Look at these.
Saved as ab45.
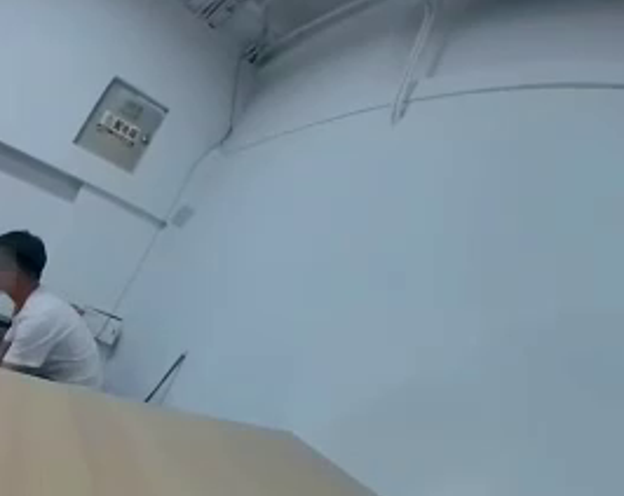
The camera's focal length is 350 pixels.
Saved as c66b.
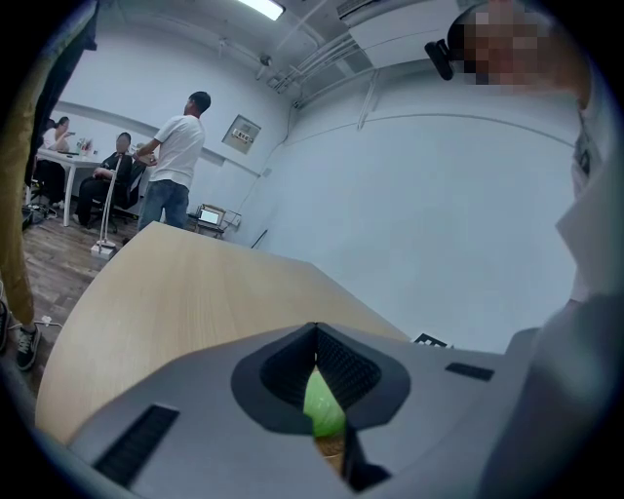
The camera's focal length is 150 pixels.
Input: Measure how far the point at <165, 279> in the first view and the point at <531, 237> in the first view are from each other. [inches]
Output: 86.2 in
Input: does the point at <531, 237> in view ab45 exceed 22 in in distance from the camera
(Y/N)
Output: Y
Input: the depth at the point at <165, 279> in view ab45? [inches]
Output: 93.5 in
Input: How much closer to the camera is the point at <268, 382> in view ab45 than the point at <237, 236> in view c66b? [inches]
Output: 52.0 in
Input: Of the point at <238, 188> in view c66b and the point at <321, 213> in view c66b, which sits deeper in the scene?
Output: the point at <238, 188> in view c66b
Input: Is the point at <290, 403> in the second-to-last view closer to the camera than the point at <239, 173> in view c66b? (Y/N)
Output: Y
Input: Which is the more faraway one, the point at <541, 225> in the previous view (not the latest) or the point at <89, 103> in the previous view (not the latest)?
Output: the point at <89, 103> in the previous view (not the latest)
